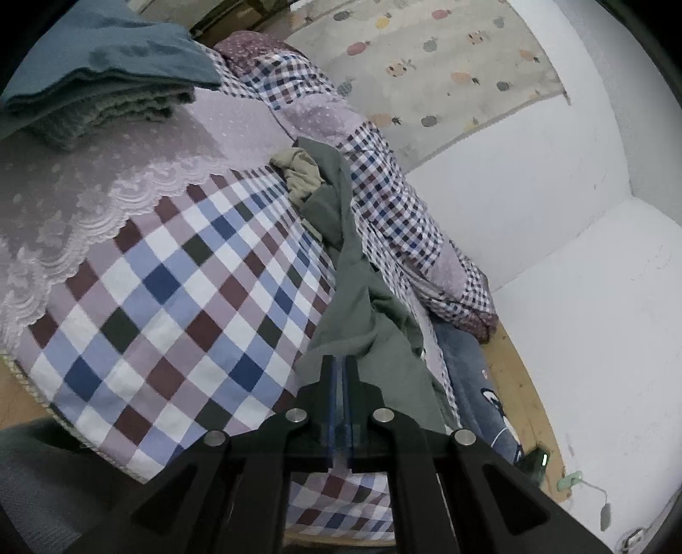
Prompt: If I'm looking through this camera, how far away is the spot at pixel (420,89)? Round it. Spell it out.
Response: forty-one inches

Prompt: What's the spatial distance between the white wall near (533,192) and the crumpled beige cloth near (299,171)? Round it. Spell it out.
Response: sixty-four inches

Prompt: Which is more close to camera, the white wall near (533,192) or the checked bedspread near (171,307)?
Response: the checked bedspread

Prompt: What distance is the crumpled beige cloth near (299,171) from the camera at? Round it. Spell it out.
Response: nineteen inches

